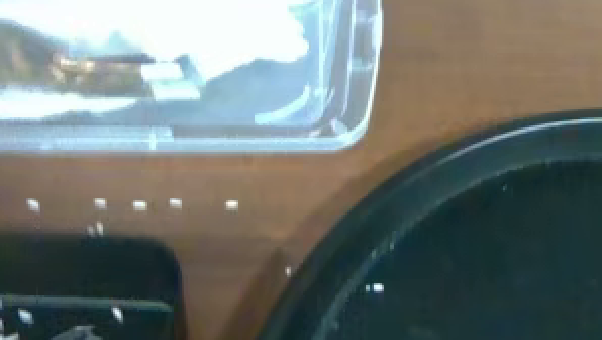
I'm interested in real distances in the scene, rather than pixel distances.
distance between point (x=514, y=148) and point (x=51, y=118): 25 centimeters
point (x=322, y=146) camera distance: 36 centimeters
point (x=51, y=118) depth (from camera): 39 centimeters
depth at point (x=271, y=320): 28 centimeters
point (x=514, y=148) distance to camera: 34 centimeters
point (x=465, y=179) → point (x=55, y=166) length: 22 centimeters
